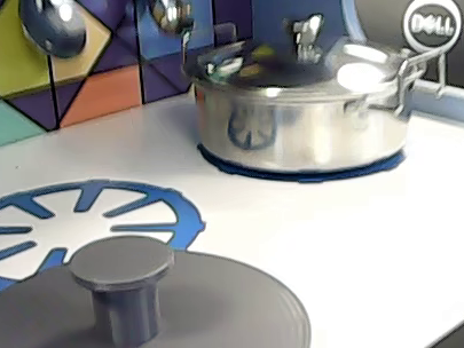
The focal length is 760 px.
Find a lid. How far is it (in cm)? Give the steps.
Position in the image: (356, 69)
Edge pixels: (188, 74), (400, 67)
Span in the image = sqrt((400 - 188)^2 + (74 - 67)^2) = 212 px
Actual span ≈ 8.7 cm
Depth = focal length * actual span / span in the image = 760 * 8.7 / 212 = 31.2 cm
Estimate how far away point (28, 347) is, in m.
0.189
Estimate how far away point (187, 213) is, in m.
0.272
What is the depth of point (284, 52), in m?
0.318
